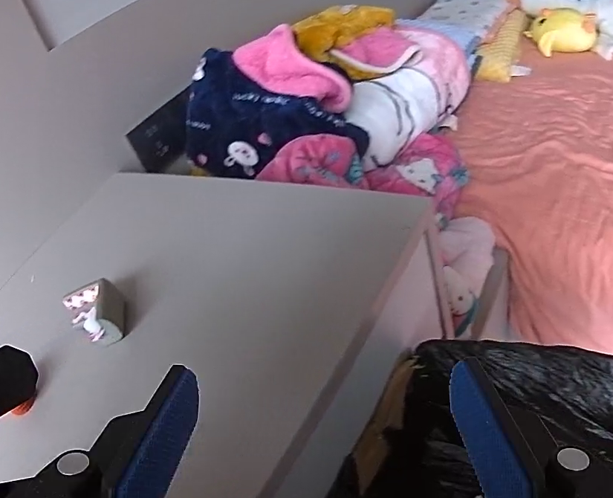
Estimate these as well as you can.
depth of the bin at pixel 585,380 ... 31 cm.
farther one between pixel 579,108 and pixel 351,252 ... Pixel 579,108.
true distance pixel 295,85 to the bin at pixel 585,380 ... 50 cm.
depth at pixel 295,85 ... 60 cm.
pixel 561,158 depth beyond pixel 412,325 ... 39 cm.
